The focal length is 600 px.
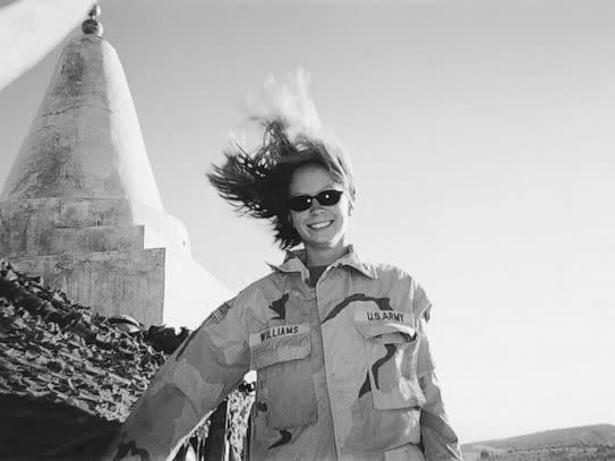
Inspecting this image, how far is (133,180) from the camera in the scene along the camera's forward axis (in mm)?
7910

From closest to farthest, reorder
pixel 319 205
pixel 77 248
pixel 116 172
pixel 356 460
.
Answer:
pixel 356 460, pixel 319 205, pixel 77 248, pixel 116 172

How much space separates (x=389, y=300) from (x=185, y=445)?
45.4 inches

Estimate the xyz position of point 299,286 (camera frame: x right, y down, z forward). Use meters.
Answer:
(-0.03, 0.24, 2.59)

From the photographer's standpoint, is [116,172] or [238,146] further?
[116,172]

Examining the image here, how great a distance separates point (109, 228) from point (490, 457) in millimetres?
4555

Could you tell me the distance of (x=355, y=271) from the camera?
259 cm

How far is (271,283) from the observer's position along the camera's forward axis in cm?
257

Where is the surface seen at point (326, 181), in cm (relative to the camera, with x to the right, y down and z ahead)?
(8, -21, 266)

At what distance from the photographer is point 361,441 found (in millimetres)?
2212

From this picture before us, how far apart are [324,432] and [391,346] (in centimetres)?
42

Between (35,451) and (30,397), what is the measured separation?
0.22 m

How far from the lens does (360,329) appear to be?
7.89 ft

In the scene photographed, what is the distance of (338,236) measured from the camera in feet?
8.59

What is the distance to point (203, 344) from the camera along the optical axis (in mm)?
2413

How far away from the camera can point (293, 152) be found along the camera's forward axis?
275cm

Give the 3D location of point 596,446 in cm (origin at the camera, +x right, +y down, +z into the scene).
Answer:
(299, 224, 630)

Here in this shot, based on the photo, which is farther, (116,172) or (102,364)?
(116,172)

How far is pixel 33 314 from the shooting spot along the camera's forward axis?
3122mm

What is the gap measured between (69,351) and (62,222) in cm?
409

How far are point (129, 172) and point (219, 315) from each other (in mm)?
5922

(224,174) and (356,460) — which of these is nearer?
(356,460)

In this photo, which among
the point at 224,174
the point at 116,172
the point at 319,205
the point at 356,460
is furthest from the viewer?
the point at 116,172
